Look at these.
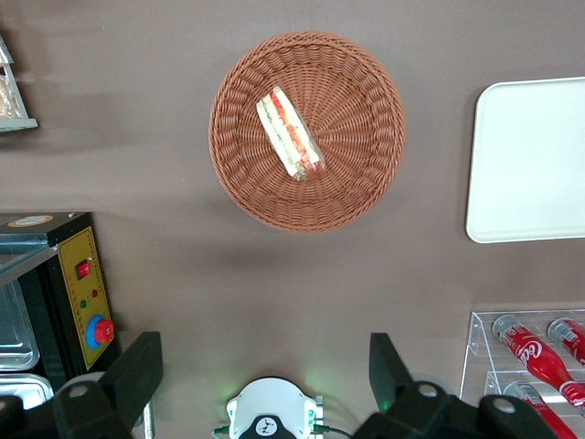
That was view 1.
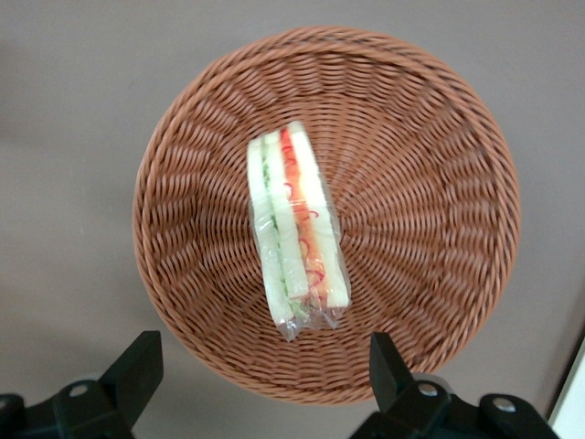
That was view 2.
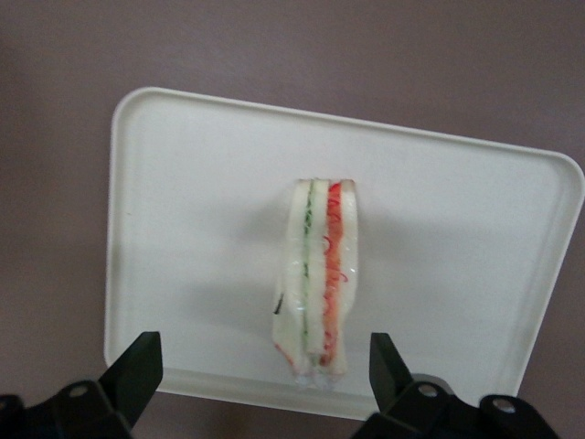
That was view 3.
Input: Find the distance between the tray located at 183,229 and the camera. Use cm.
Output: Somewhere near 30.0 centimetres.
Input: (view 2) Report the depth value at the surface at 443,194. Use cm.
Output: Roughly 30.4 centimetres from the viewpoint.
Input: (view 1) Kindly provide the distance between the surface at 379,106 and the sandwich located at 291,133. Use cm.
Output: Roughly 15.3 centimetres.
